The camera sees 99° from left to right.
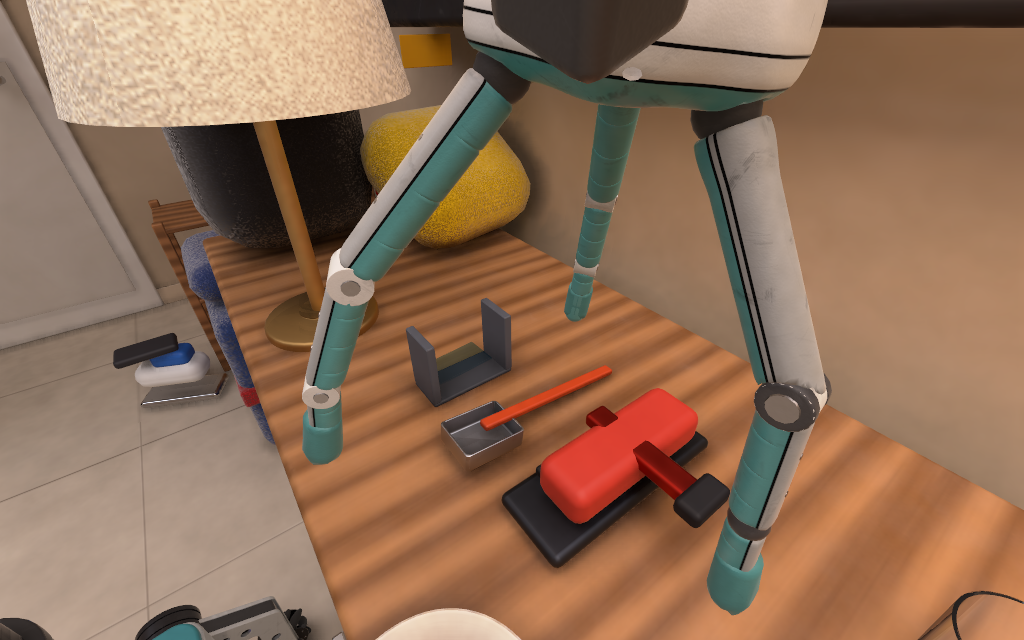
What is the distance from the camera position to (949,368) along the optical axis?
1.551ft

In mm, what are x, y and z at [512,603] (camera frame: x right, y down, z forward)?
(0, 216, 333)

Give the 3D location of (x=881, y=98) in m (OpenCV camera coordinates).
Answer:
(0.374, -0.224, 0.442)

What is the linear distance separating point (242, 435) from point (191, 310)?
3.349 feet

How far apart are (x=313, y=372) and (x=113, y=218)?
8.075ft

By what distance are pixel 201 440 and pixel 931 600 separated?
1.777m

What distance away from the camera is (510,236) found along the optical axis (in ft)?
2.961

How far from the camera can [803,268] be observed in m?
0.558

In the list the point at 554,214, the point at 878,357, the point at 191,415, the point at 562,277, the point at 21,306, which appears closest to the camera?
the point at 878,357

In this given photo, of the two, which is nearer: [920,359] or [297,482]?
[297,482]

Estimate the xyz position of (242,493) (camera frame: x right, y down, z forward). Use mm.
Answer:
(-799, 514, 1295)

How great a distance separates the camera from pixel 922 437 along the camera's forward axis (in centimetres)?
51.5

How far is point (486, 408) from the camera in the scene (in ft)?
1.566

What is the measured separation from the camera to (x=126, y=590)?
107.5cm

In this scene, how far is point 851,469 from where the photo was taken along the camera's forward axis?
428 mm

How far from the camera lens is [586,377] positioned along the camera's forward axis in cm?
52.5

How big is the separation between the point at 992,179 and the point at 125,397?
2294 millimetres

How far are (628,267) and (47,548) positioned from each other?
1654 mm

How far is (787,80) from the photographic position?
0.093m

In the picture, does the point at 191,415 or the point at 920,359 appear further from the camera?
the point at 191,415

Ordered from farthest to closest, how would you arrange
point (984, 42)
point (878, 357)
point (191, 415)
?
point (191, 415) > point (878, 357) > point (984, 42)

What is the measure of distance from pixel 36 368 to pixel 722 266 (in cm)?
253.4

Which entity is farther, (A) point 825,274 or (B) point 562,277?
(B) point 562,277
